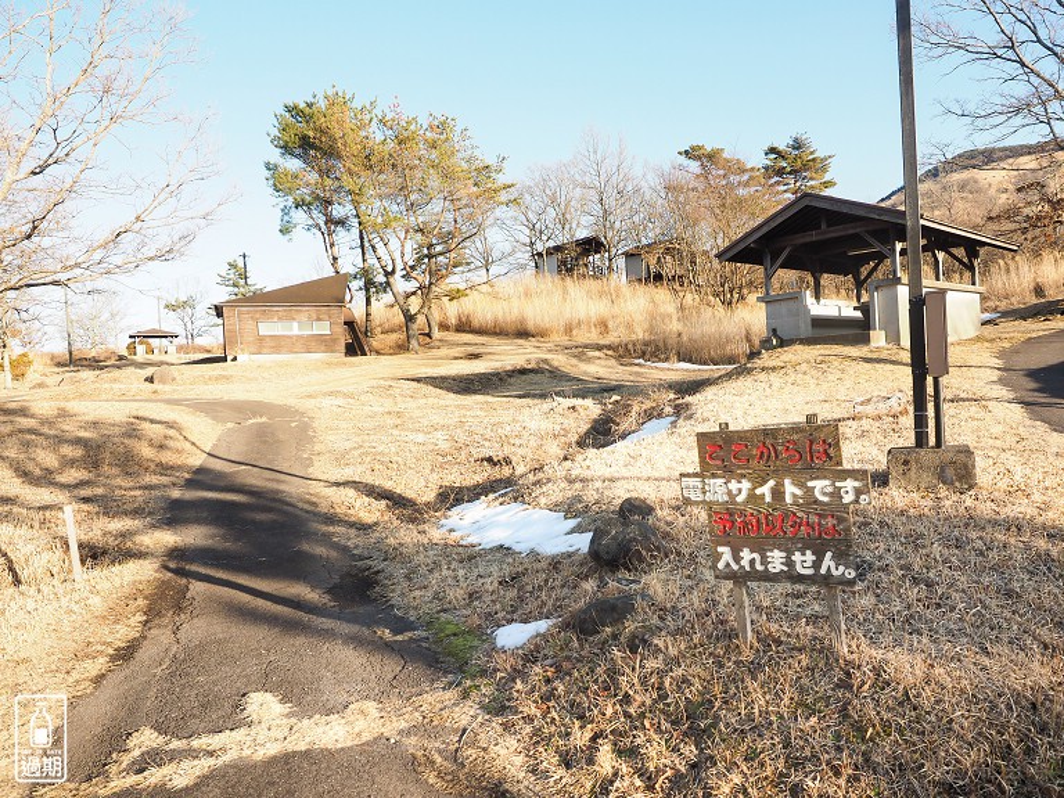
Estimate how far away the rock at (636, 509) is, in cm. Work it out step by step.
Edges: (618, 507), (654, 509)
Actual size ≈ 34.9 cm
Size in the image = sqrt((654 - 618)^2 + (509 - 507)^2) = 36 px
Focal length ≈ 680 px
Depth = focal length * actual size / size in the image = 680 * 34.9 / 36 = 659.2 cm
